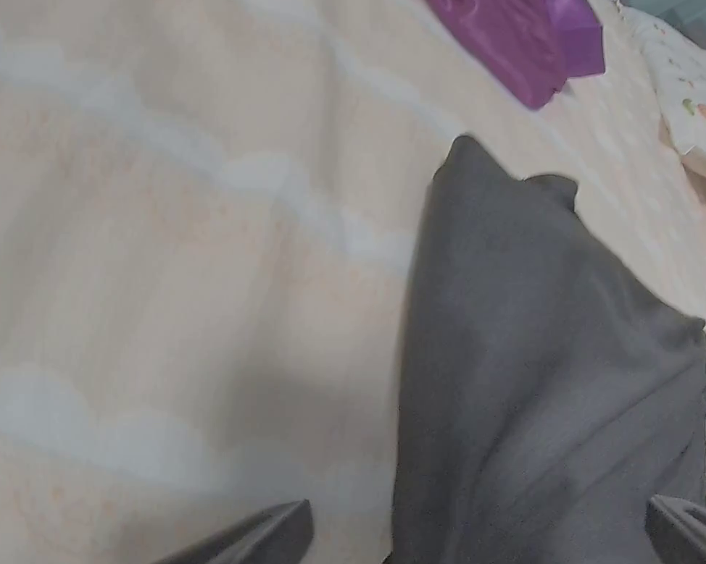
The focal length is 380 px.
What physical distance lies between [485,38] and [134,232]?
0.21 meters

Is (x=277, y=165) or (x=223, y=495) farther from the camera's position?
(x=277, y=165)

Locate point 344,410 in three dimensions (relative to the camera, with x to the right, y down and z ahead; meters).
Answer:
(-0.003, 0.036, 0.104)

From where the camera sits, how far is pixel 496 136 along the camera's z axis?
18.8cm

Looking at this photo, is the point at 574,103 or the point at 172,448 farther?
the point at 574,103

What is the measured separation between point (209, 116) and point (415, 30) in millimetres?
129

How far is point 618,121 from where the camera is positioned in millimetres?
342

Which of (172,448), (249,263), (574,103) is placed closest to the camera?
(172,448)

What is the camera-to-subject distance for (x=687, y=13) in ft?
2.91

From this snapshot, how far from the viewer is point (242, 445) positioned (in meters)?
0.09

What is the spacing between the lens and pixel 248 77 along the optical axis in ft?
0.41

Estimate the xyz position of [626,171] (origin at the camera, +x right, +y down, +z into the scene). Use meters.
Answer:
(0.259, -0.119, 0.299)

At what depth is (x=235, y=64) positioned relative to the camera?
0.404ft

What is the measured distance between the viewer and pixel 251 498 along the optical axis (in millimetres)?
85

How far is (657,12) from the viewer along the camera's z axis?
963 millimetres

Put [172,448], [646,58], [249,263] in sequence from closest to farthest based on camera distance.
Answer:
[172,448], [249,263], [646,58]

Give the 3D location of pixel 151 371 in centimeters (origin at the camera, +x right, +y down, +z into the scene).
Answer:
(-4.8, 1.9, 8.6)

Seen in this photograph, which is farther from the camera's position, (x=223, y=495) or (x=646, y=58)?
(x=646, y=58)

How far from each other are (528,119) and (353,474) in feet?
0.74

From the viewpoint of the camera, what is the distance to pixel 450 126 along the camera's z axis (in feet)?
0.55

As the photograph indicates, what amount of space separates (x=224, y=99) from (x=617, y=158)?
1.130ft

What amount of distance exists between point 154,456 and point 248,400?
26mm

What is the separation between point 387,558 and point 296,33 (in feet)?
0.61
